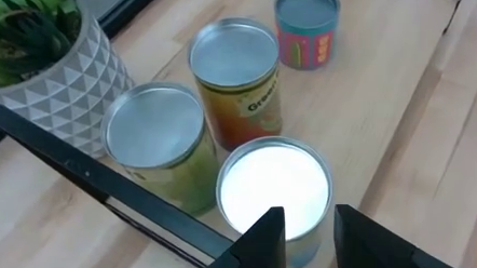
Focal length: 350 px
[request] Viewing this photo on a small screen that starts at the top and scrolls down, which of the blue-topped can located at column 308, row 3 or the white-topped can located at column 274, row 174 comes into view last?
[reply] the white-topped can
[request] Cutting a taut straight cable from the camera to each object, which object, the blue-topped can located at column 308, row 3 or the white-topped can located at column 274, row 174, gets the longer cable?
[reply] the blue-topped can
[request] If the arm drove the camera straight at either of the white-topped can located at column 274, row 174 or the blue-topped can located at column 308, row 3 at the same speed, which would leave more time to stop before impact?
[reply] the blue-topped can
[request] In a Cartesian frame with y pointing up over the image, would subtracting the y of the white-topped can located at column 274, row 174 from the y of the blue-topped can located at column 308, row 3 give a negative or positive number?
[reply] positive
